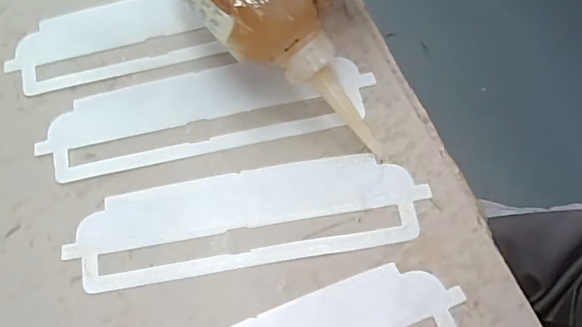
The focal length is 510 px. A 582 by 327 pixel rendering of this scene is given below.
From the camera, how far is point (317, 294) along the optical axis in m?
0.261

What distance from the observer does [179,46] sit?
0.310m

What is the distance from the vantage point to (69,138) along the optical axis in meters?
0.294

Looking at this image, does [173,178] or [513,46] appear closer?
[173,178]

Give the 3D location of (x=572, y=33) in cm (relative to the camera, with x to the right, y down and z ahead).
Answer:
(62.5, -29.0, 113.6)

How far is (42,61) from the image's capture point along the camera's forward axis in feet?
1.021

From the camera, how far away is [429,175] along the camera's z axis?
0.913 ft

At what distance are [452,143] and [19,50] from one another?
1107 mm

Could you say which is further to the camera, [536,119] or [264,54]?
[536,119]

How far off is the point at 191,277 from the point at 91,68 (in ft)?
0.473

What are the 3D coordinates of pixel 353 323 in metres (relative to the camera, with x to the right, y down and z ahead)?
(0.032, 0.081, 0.256)

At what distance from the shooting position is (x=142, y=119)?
0.297 m

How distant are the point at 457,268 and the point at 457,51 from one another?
101.8 cm

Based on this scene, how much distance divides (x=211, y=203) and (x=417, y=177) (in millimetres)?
114

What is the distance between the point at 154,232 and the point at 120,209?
0.024 metres

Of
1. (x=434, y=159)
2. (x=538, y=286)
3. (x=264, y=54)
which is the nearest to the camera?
(x=264, y=54)

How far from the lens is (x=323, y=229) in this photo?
0.892 feet

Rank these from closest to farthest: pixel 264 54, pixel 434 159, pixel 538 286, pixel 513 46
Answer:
pixel 264 54 → pixel 434 159 → pixel 538 286 → pixel 513 46

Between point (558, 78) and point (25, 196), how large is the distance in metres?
1.207

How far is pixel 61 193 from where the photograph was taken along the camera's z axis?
28.4 cm

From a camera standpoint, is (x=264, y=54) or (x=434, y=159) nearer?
(x=264, y=54)

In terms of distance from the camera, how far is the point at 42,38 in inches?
12.41

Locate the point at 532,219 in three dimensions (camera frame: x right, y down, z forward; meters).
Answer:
(0.204, 0.047, 0.432)
